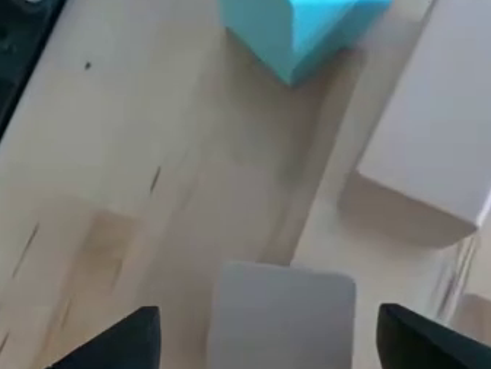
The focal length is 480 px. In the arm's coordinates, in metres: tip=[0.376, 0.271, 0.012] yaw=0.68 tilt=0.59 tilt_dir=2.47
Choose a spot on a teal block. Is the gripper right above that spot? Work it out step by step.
Teal block: at (305, 15)
Where the gripper would land: (274, 323)
Gap right in the image ≈ 0.009 m
Gap up in the image ≈ 0.065 m
Image right, in the arm's axes = (cos(yaw), sin(yaw)) = (cos(0.68), sin(0.68)) = (0.778, 0.629)
Image up, in the arm's axes = (-sin(yaw), cos(yaw)) = (-0.629, 0.778)
Move = gap right × image right + gap up × image up = 0.009 × (0.778, 0.629) + 0.065 × (-0.629, 0.778) = (-0.034, 0.056) m
New position = tip + move = (0.376, 0.271) + (-0.034, 0.056) = (0.342, 0.327) m
Distance to move = √((-0.034)² + 0.056²) = 0.066 m
Lined up (within 0.02 m)? 0.066 ≥ 0.02, so no
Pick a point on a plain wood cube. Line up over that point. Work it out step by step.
Plain wood cube: at (281, 342)
Where the gripper would land: (274, 323)
Gap right in the image ≈ 0.002 m
Gap up in the image ≈ -0.004 m
Image right, in the arm's axes = (cos(yaw), sin(yaw)) = (cos(0.68), sin(0.68)) = (0.778, 0.629)
Image up, in the arm's axes = (-sin(yaw), cos(yaw)) = (-0.629, 0.778)
Move = gap right × image right + gap up × image up = 0.002 × (0.778, 0.629) + (-0.004) × (-0.629, 0.778) = (0.004, -0.002) m
New position = tip + move = (0.376, 0.271) + (0.004, -0.002) = (0.380, 0.269) m
Distance to move = √(0.004² + (-0.002)²) = 0.004 m
Already lined up (within 0.02 m)? 0.004 < 0.02, so yes
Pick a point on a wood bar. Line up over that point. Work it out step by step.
Wood bar: at (477, 104)
Where the gripper would land: (274, 323)
Gap right in the image ≈ 0.044 m
Gap up in the image ≈ 0.045 m
Image right, in the arm's axes = (cos(yaw), sin(yaw)) = (cos(0.68), sin(0.68)) = (0.778, 0.629)
Image up, in the arm's axes = (-sin(yaw), cos(yaw)) = (-0.629, 0.778)
Move = gap right × image right + gap up × image up = 0.044 × (0.778, 0.629) + 0.045 × (-0.629, 0.778) = (0.006, 0.063) m
New position = tip + move = (0.376, 0.271) + (0.006, 0.063) = (0.382, 0.334) m
Distance to move = √(0.006² + 0.063²) = 0.063 m
Already lined up (within 0.02 m)? 0.063 ≥ 0.02, so no
